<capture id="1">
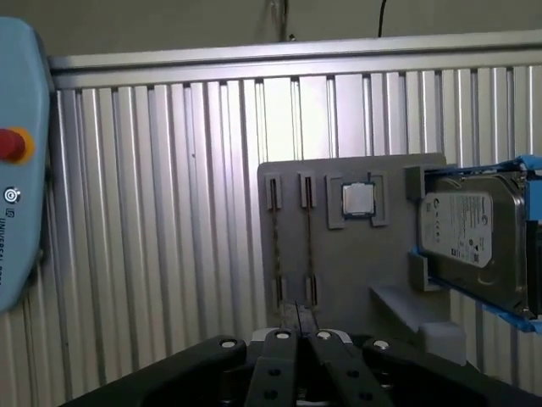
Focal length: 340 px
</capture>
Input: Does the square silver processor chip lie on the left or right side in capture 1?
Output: Right.
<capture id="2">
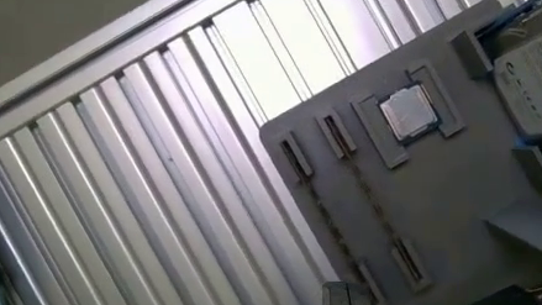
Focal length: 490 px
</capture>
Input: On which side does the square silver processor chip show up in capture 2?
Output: Right.
